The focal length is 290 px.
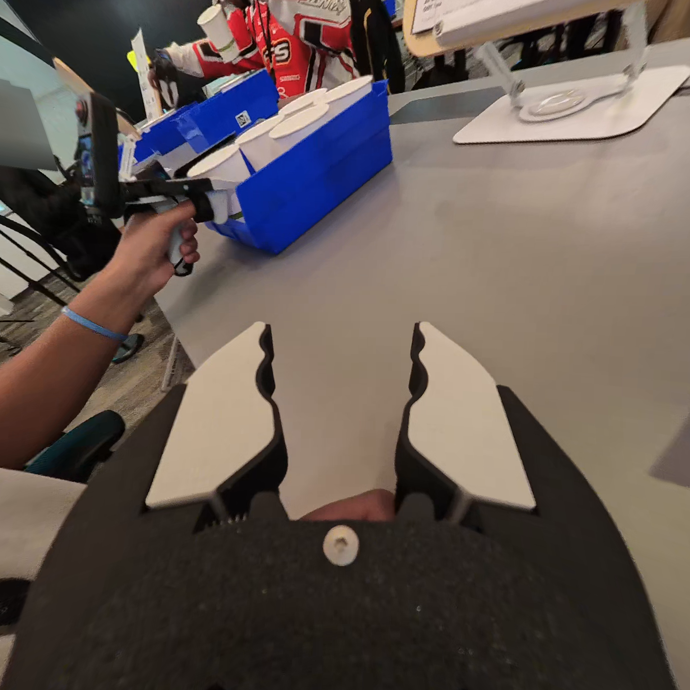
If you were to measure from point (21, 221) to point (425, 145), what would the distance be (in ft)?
15.89

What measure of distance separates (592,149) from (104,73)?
4.20 m

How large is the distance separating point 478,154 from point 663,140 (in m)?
0.18

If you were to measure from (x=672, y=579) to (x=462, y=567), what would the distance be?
5.79 inches

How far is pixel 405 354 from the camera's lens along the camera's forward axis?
9.19 inches

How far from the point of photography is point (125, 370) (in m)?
1.82

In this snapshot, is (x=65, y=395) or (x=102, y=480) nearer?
(x=102, y=480)

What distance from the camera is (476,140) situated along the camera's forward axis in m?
0.42

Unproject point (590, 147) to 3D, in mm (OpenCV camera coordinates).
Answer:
(270, -217, 318)

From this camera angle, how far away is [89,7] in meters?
2.50

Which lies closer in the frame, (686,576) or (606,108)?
(686,576)

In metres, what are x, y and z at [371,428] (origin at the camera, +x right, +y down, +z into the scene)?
(0.019, 0.059, 0.204)

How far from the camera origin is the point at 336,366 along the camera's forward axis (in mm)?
250

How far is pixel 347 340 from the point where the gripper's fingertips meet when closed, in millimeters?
122

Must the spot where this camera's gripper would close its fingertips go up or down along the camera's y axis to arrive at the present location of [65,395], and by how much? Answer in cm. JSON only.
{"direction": "down", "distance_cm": 7.1}

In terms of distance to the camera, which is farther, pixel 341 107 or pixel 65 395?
pixel 341 107

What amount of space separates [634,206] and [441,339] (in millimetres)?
274

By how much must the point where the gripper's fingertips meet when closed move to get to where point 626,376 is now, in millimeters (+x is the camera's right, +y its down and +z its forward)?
(165, 28, 26)

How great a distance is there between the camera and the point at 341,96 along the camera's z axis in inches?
15.43

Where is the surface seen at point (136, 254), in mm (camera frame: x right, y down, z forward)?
(-261, -113, 361)

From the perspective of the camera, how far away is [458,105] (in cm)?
54.0

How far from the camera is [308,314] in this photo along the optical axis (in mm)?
309

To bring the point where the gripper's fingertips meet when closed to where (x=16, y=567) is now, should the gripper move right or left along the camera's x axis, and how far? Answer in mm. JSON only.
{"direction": "left", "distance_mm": 218}

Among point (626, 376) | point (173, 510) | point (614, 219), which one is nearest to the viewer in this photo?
point (173, 510)

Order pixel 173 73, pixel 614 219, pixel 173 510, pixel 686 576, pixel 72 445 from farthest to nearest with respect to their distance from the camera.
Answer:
pixel 173 73
pixel 72 445
pixel 614 219
pixel 686 576
pixel 173 510

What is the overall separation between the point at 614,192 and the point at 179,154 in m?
1.42

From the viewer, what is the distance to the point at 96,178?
0.32 m
